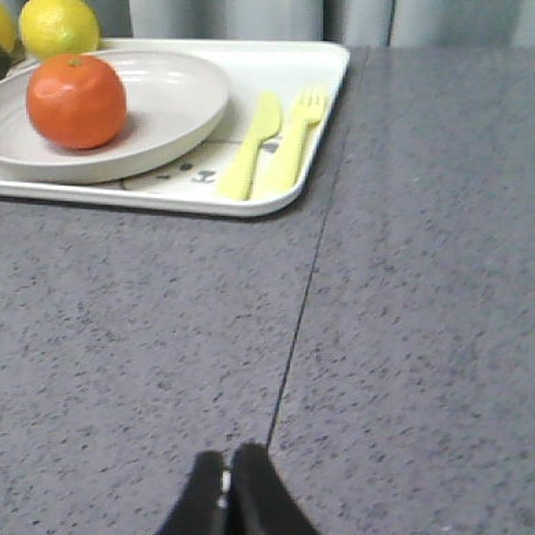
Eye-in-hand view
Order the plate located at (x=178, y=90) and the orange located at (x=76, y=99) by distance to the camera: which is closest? orange
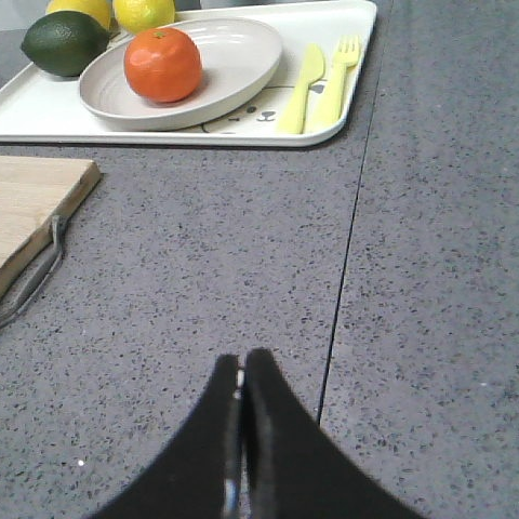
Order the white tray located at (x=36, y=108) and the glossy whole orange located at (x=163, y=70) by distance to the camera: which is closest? glossy whole orange
